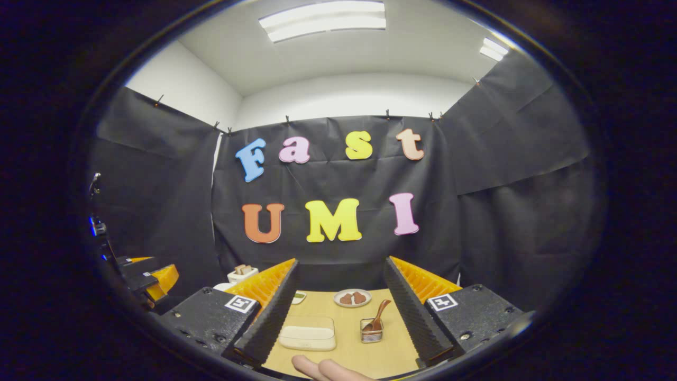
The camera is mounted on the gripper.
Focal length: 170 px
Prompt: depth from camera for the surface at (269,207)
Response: roughly 108.2 centimeters

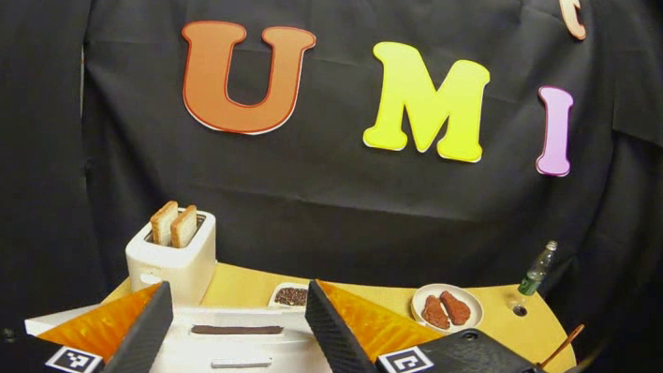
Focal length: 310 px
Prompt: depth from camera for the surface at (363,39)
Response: roughly 65.3 centimeters

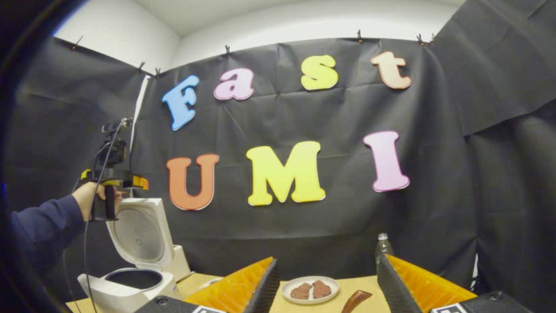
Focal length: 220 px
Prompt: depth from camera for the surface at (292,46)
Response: roughly 110.8 centimeters

